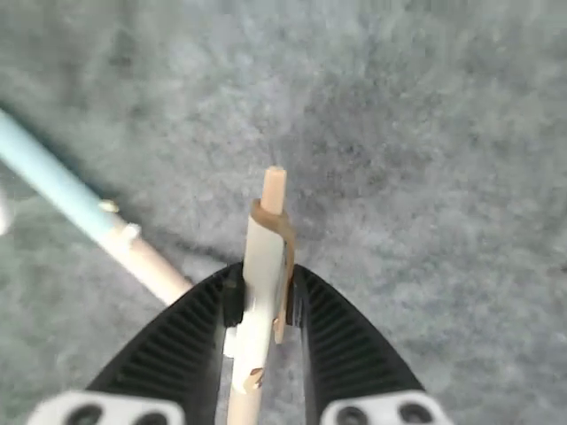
> Point (202, 166) to the beige pen at (267, 240), how far in centimetres? Digits only.
4.8
> Give me the range from the camera to the beige pen at (267, 240). Give it in centimetres. Digits only.
11.9
> Looking at this photo, what's the depth of point (11, 57) in centimetres? Digits only.
13.9
> What depth does the camera see point (127, 56) at in centimetres? Digits only.
13.7
> For point (405, 259) and point (481, 13), which is farther from the camera?
point (405, 259)
> How far does the camera sit from point (249, 301) in centimetres? Digits only.
12.7
